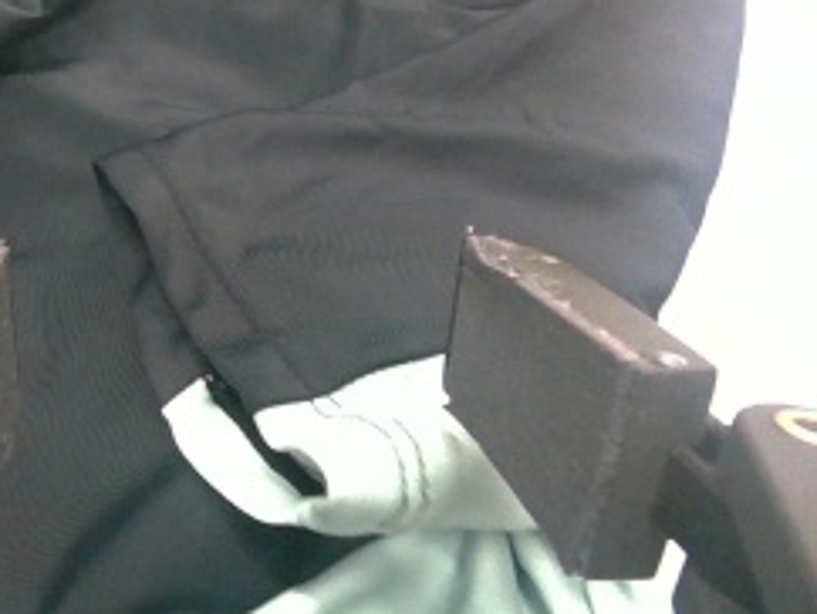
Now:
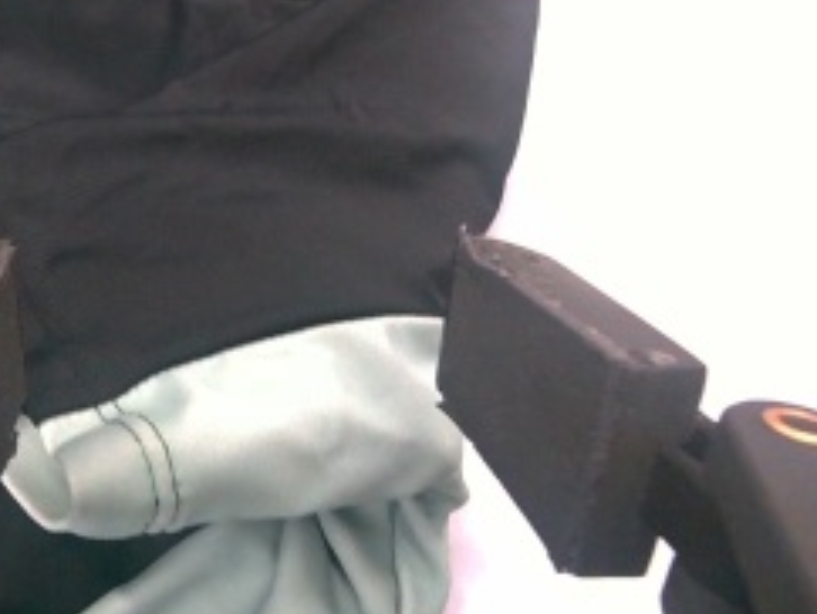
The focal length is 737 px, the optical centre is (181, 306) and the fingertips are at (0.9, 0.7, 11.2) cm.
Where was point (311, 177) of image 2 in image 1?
[507, 188]
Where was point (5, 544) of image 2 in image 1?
[181, 534]
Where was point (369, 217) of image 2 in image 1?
[566, 231]
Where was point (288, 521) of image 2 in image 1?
[489, 531]
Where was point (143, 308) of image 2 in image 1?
[343, 306]
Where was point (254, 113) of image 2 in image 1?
[443, 119]
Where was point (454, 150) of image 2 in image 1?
[654, 169]
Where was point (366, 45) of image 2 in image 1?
[558, 59]
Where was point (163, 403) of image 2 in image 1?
[388, 401]
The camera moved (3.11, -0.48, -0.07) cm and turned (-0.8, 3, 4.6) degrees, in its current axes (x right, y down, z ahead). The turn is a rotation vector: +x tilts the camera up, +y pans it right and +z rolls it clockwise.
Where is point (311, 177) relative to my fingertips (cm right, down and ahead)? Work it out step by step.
In image 1: (507, 188)
Lens distortion: small
Without the rotation = (507, 188) rotated by (0.8, -3, -4.6) degrees = (452, 156)
Shift in x = 452 − 311 = 141 px
Pixels from centre = 452 − 181 = 271 px
Depth = (focal length × move right − pixels from centre × move ahead) ÷ shift = (737 × 3.11 − 271 × (-0.07)) ÷ 141 = (2292.07 − (-18.97)) ÷ 141 = 2311.04 ÷ 141 = 16.4 cm
Right of the camera = (x − centre x) × depth ÷ focal length = (311 − 181) × 16.4 ÷ 737 = 2.9 cm
Down from the camera = (y − centre y) × depth ÷ focal length = (177 − 306) × 16.4 ÷ 737 = -2.9 cm
From the fingertips = (right, down, depth) − fingertips = (2.9, -2.9, 16.4) − (0.9, 0.7, 11.2) = (2.0, -3.6, 5.2) cm
Between the fingers? no
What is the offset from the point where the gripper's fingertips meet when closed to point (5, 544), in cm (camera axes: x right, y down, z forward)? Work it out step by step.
In image 1: (181, 534)
Lens distortion: small
Without the rotation = (181, 534) rotated by (0.8, -3, -4.6) degrees = (160, 524)
Shift in x = 160 − 5 = 155 px
Pixels from centre = 160 − 181 = -21 px
Depth = (focal length × move right − pixels from centre × move ahead) ÷ shift = (737 × 3.11 − (-21) × (-0.07)) ÷ 155 = (2292.07 − 1.47) ÷ 155 = 2290.6 ÷ 155 = 14.8 cm
Right of the camera = (x − centre x) × depth ÷ focal length = (5 − 181) × 14.8 ÷ 737 = -3.5 cm
Down from the camera = (y − centre y) × depth ÷ focal length = (544 − 306) × 14.8 ÷ 737 = 4.8 cm
From the fingertips = (right, down, depth) − fingertips = (-3.5, 4.8, 14.8) − (0.9, 0.7, 11.2) = (-4.4, 4.1, 3.6) cm
Between the fingers? no
